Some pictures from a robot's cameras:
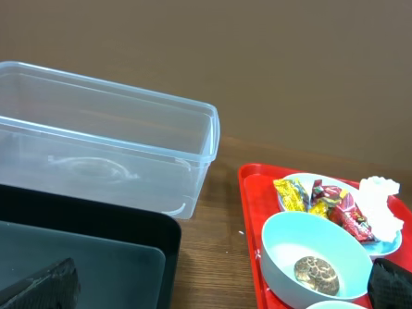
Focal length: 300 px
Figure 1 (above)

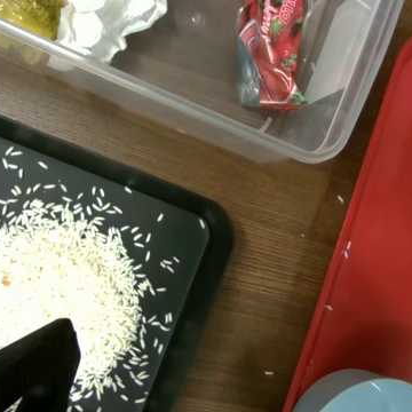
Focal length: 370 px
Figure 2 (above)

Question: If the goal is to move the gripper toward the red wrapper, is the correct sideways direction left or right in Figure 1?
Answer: Right.

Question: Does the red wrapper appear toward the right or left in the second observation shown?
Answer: Right.

